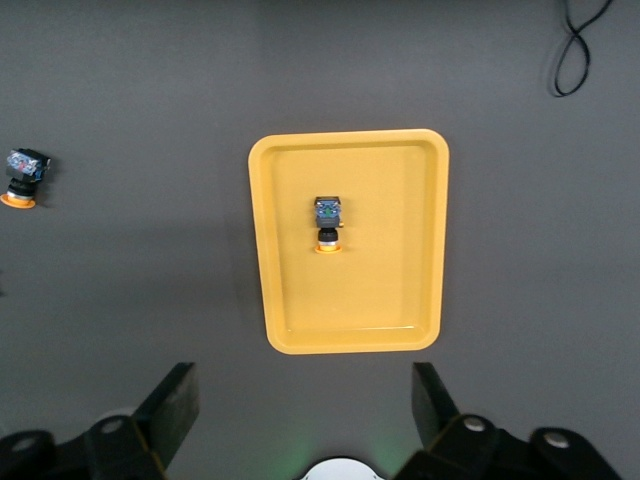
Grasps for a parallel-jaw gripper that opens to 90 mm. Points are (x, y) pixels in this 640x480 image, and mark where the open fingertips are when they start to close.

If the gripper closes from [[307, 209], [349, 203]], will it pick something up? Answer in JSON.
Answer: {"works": true}

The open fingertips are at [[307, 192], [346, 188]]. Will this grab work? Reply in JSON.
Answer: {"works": false, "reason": "slips"}

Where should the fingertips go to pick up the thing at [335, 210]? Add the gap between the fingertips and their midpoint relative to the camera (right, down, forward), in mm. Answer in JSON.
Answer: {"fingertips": [[309, 211], [347, 209]], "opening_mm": 54, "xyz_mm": [8, -44, 554]}

